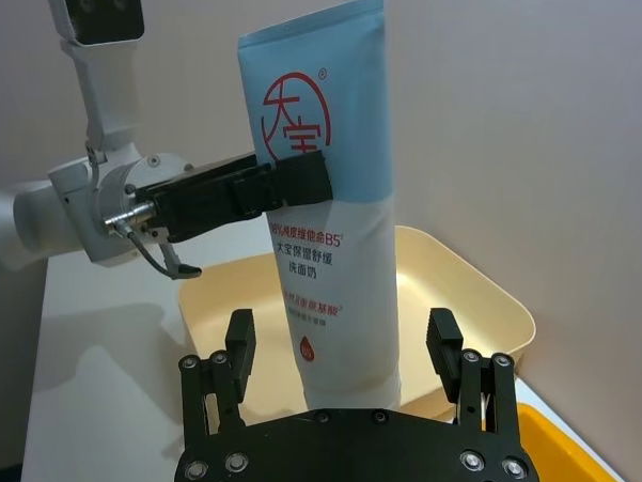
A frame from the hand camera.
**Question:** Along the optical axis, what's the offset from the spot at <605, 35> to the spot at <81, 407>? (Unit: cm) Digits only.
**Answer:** 6.1

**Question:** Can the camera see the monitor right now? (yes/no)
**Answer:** No.

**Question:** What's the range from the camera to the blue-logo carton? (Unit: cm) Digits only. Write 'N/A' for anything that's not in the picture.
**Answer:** N/A

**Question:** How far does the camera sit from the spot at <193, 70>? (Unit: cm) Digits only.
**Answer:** 64.9

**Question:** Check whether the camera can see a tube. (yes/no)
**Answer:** Yes.

